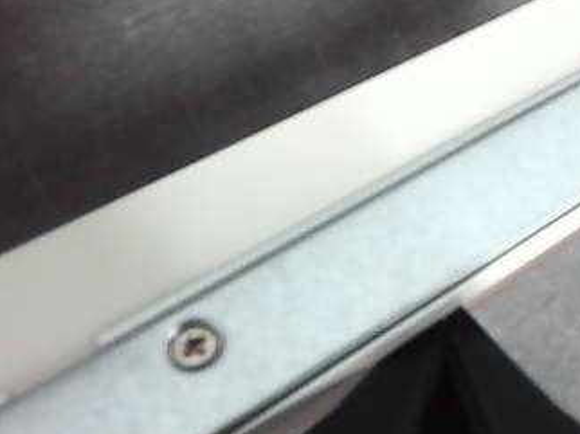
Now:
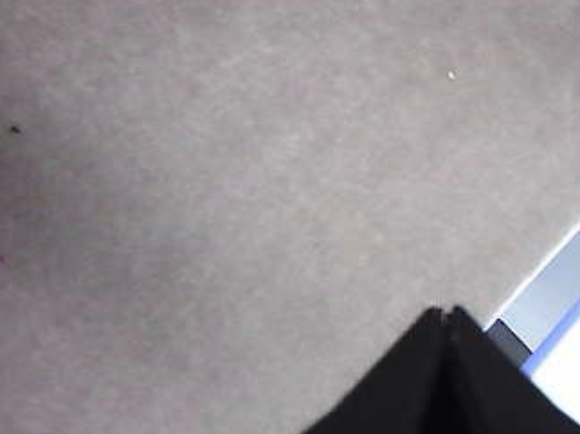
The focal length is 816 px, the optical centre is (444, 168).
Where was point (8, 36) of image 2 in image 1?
out of view
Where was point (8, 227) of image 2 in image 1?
out of view
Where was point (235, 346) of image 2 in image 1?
out of view
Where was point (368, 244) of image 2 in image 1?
out of view
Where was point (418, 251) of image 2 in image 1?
out of view
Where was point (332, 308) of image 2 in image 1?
out of view
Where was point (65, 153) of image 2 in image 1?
out of view
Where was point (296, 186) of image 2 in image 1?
out of view
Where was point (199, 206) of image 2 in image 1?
out of view
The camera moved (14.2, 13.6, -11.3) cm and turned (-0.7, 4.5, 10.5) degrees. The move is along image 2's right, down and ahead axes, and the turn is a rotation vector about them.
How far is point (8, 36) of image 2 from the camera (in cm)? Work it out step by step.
Match in image 1: out of view, so can't triangulate
Depth ~ 31.9 cm
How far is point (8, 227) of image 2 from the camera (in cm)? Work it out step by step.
Match in image 1: out of view, so can't triangulate
Depth ~ 29.8 cm
